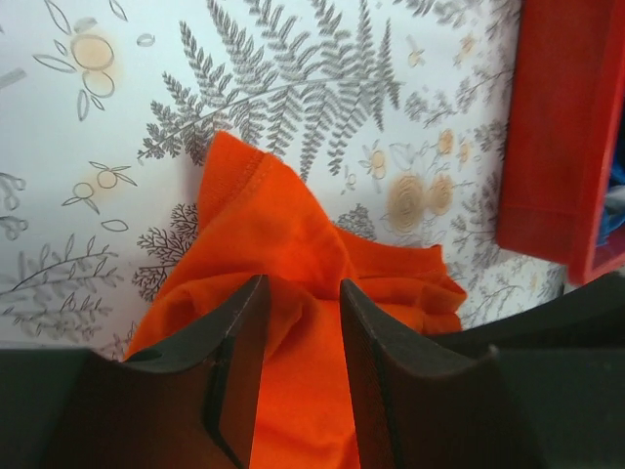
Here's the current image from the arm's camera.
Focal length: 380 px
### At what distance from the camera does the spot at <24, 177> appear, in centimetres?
12.5

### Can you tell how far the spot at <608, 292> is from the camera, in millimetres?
186

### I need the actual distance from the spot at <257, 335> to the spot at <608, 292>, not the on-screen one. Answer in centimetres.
18.1

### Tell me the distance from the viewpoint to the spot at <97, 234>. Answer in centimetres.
14.2

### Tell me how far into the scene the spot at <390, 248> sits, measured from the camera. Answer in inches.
9.4

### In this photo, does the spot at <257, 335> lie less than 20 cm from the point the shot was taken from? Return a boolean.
true

